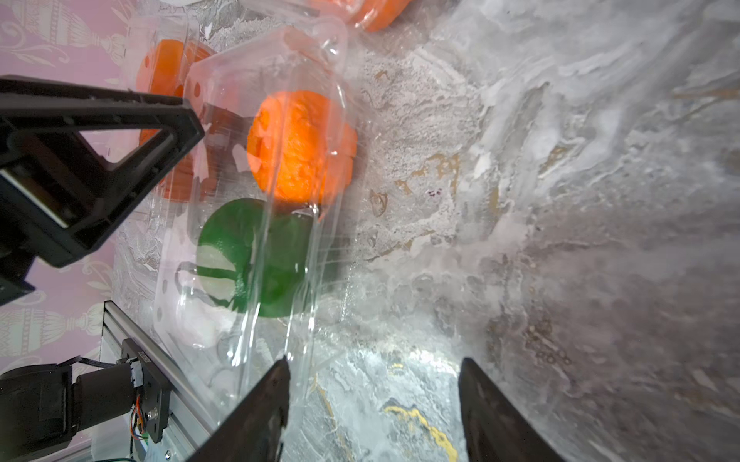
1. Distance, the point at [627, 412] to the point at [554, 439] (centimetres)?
3 centimetres or so.
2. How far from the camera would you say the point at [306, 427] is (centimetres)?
Around 18 centimetres.
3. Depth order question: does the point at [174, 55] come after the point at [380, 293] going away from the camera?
yes
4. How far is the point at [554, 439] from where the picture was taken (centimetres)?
It's about 10 centimetres away.
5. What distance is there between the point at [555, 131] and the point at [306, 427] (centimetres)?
It's about 22 centimetres.
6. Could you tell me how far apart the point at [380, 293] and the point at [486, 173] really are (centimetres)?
Somewhere around 8 centimetres.
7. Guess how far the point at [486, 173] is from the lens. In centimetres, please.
Looks like 12 centimetres.
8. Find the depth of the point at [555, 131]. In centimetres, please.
The depth is 11 centimetres.
